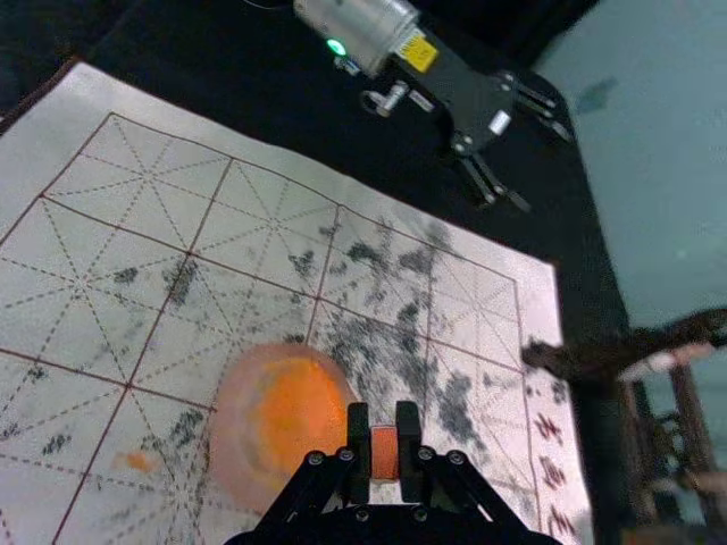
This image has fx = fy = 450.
(1) Please report the distance between the lens and the block near <385, 451>. Measure in centimeters. Digits only.
Solution: 15.1
(2) distance camera the dish near <273, 425>
Measure in centimeters. Digits only.
Solution: 27.3
(3) Depth reading at the spot at <536, 509> (centimeters)? Digits only.
Solution: 33.0
(4) If I'm looking through this camera, how far away is the spot at <303, 337> (centimeters)? Digits only.
Solution: 32.4
(5) Tell me the distance from the camera to the spot at <471, 251>. Measure in centimeters. Digits only.
Solution: 44.9
(6) how far is the block near <385, 451> from the dish near <273, 425> in real life
Measure in centimeters. Digits only.
Solution: 14.1
